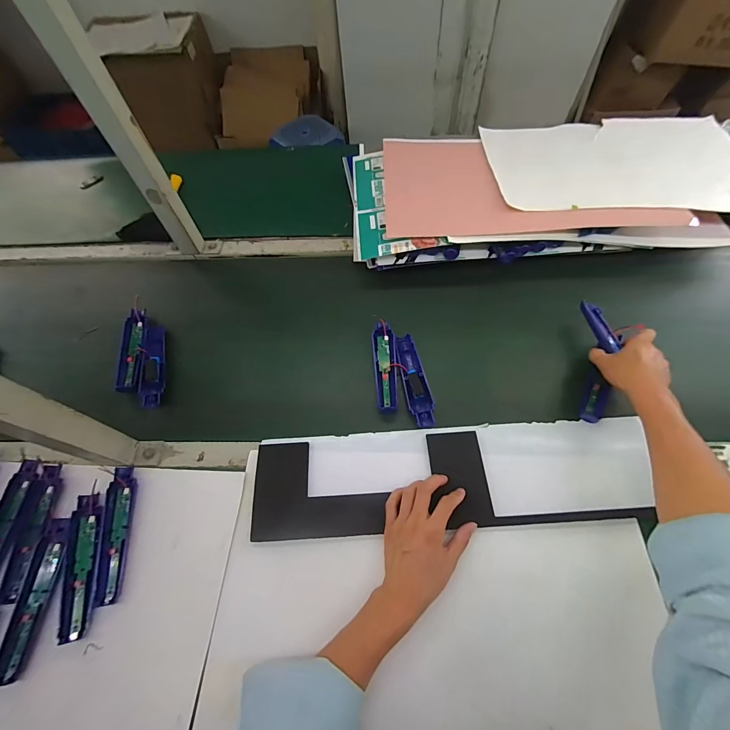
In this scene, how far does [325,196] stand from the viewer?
1762 mm

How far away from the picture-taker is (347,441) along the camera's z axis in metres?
0.53

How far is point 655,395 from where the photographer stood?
43.1 centimetres

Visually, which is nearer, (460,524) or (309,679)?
(309,679)

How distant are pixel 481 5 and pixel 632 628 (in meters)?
2.11

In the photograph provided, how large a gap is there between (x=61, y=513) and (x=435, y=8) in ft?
7.04

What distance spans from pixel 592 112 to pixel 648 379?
84.11 inches

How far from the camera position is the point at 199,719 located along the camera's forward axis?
1.241ft

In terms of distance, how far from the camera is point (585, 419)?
1.716 feet

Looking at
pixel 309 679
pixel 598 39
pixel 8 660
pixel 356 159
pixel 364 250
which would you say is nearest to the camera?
pixel 309 679

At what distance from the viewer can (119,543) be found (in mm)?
461

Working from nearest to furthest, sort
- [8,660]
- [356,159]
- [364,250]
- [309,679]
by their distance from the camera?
[309,679] → [8,660] → [364,250] → [356,159]

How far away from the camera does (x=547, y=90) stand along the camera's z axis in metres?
1.63

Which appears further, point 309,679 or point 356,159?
point 356,159

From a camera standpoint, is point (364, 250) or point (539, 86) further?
point (539, 86)

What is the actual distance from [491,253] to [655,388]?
13.93 inches

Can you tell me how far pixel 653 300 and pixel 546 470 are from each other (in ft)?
1.69

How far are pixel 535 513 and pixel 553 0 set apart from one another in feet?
6.55

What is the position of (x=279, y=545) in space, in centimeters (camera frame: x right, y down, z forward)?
(-11.6, 24.5, 47.0)

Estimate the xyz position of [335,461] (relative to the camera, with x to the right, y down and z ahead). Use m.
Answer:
(-0.043, 0.143, 0.512)

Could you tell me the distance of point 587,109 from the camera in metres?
1.87

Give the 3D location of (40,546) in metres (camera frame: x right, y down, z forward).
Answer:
(-0.430, 0.241, 0.460)

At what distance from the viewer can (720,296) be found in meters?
0.68
